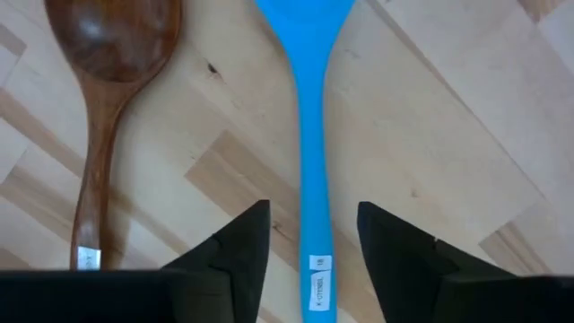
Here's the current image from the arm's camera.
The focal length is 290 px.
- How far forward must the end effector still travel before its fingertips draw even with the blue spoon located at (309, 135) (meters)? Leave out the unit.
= 0.042
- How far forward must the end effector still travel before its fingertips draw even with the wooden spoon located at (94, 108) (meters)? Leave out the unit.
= 0.049
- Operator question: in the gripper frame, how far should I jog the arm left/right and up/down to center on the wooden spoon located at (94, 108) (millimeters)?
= left: 107, up: 30
